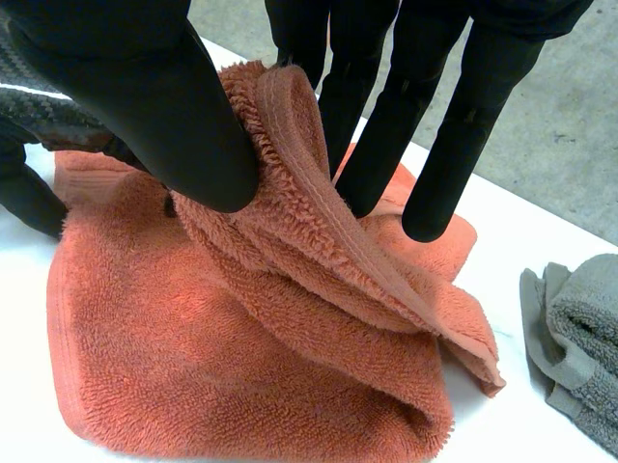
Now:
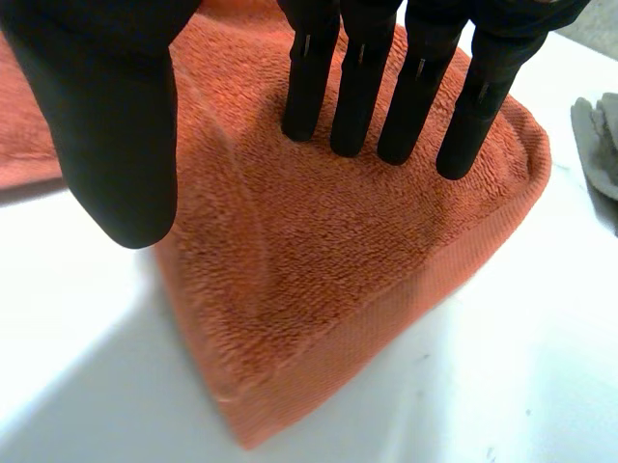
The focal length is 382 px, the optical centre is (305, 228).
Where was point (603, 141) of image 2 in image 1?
[542, 311]
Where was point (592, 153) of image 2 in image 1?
[532, 322]
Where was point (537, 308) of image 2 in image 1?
out of view
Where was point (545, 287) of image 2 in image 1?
[478, 451]
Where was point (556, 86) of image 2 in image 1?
[511, 253]
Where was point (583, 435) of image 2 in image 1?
out of view
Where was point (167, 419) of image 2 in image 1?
out of view
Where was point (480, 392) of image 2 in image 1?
out of view
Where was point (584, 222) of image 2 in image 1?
[519, 388]
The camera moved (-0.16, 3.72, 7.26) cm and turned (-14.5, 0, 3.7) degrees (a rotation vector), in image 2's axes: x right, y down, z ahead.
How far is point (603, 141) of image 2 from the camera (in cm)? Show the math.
Match in image 1: (542, 311)
Lens distortion: small
Without the rotation = (542, 311) rotated by (14.5, 0, -3.7) degrees = (540, 198)
Parallax in x = 540 - 603 = -63 px
Pixels from centre = 540 - 305 = 235 px
Depth = (focal length * move right - pixels from centre * move ahead) / parallax = (382 * (-0.16) - 235 * 7.26) / (-63) = (-61.12 - 1706.1) / (-63) = -1767.22 / (-63) = 28.1 cm
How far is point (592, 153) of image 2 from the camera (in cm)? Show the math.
Match in image 1: (532, 322)
Lens distortion: small
Without the rotation = (532, 322) rotated by (14.5, 0, -3.7) degrees = (529, 209)
Parallax in x = 529 - 592 = -63 px
Pixels from centre = 529 - 305 = 224 px
Depth = (focal length * move right - pixels from centre * move ahead) / parallax = (382 * (-0.16) - 224 * 7.26) / (-63) = (-61.12 - 1626.24) / (-63) = -1687.36 / (-63) = 26.8 cm
